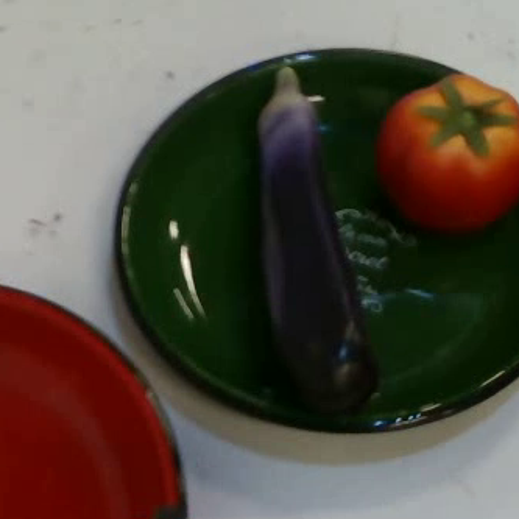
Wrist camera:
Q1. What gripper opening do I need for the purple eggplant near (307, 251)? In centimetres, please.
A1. 3.6

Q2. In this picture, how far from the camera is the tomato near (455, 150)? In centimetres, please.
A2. 44.0

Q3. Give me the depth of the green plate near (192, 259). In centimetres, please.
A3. 48.8

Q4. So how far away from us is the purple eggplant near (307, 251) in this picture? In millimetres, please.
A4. 430

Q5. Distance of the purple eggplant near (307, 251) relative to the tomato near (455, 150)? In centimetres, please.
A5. 8.5

